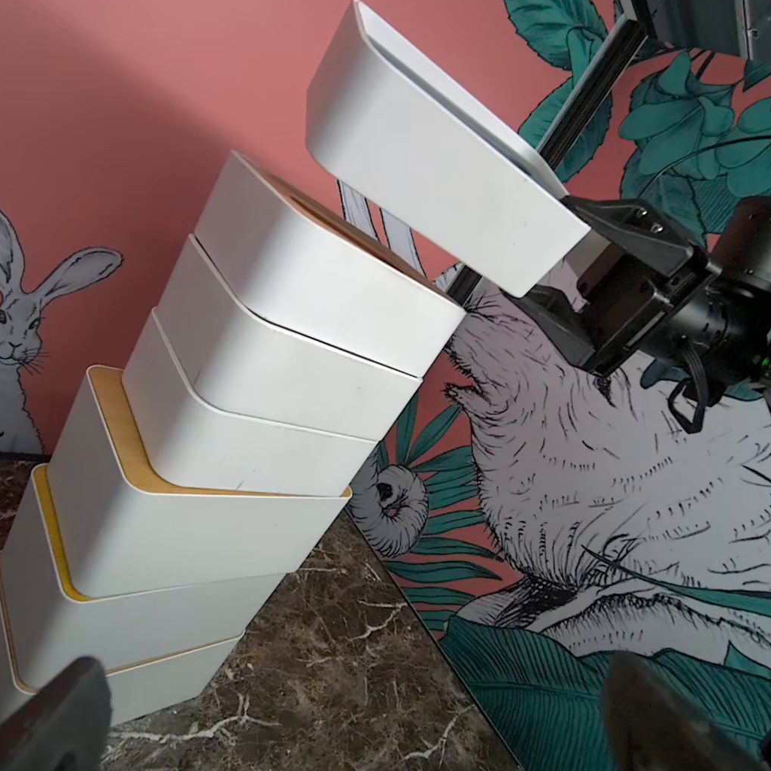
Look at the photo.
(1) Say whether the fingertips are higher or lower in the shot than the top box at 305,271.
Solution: lower
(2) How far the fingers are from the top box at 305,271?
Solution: 22.7 centimeters
